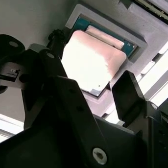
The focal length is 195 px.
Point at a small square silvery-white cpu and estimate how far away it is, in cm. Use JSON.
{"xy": [92, 58], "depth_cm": 13.9}
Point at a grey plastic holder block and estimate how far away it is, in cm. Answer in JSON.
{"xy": [78, 10], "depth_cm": 12.4}
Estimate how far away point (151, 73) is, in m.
0.17
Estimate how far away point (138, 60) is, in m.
0.16
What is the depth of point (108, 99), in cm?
18.2
